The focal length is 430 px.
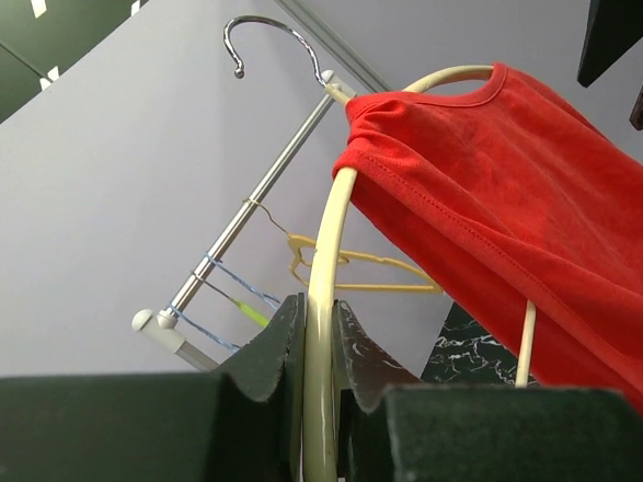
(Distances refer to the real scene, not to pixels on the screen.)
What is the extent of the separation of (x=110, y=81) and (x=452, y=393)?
91.4 centimetres

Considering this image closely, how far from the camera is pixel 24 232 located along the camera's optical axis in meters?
0.69

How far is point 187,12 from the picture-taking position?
35.08 inches

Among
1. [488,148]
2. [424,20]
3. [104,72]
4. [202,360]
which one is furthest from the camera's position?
[424,20]

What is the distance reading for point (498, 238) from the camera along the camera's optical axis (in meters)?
0.18

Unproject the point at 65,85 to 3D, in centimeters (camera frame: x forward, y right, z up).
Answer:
(76.1, -45.3, 27.3)

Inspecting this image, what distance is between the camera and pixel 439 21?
85.4 cm

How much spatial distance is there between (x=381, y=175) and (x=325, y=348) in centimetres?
8.3

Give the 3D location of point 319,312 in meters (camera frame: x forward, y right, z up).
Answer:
(0.125, -0.001, -0.021)

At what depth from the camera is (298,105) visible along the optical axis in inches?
37.74

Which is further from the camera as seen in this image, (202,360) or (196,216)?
(196,216)

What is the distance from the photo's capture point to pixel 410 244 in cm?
19.7

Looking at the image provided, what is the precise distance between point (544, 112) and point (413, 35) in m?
0.76

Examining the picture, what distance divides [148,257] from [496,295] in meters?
0.68

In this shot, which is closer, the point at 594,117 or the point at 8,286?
the point at 8,286

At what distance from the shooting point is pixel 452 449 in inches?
1.21

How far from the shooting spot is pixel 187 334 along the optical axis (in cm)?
75.3

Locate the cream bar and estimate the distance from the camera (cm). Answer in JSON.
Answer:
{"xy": [324, 272], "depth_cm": 13.4}
